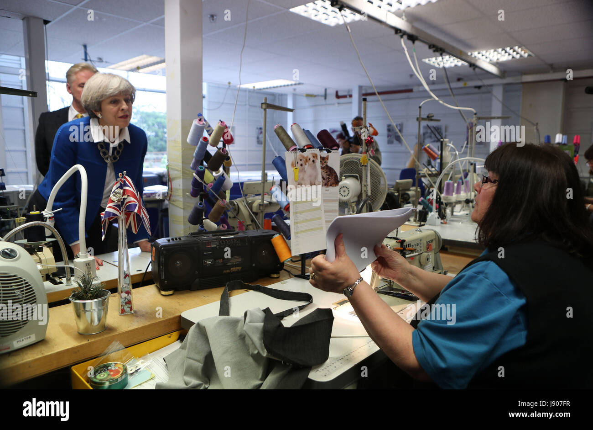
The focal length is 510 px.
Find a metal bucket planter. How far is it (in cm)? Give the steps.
Position in the image: (91, 314)
Endpoints: (80, 333), (106, 289)
Size in pixels = sqrt((106 - 80)^2 + (333 - 289)^2) = 51 px
Real size ≈ 12.5 cm
Depth = focal length * real size / size in pixels = 510 * 12.5 / 51 = 125.0 cm
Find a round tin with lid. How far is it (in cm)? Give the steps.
Position in the image: (109, 376)
Endpoints: (89, 381), (127, 372)
Size in pixels = sqrt((127 - 89)^2 + (381 - 372)^2) = 39 px
Real size ≈ 8.8 cm
Depth = focal length * real size / size in pixels = 510 * 8.8 / 39 = 115.1 cm
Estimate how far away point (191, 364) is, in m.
1.145
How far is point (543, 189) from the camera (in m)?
1.027
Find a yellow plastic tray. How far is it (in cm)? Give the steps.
Position in the image: (133, 350)
Endpoints: (71, 379), (187, 330)
Size in pixels = sqrt((187 - 71)^2 + (379 - 330)^2) = 126 px
Real size ≈ 32.2 cm
Depth = focal length * real size / size in pixels = 510 * 32.2 / 126 = 130.3 cm
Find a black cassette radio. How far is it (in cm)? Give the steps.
Position in the image: (213, 259)
Endpoints: (153, 267), (275, 251)
Size in pixels = sqrt((275 - 153)^2 + (267 - 251)^2) = 123 px
Real size ≈ 38.7 cm
Depth = focal length * real size / size in pixels = 510 * 38.7 / 123 = 160.5 cm
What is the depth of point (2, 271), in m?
1.138
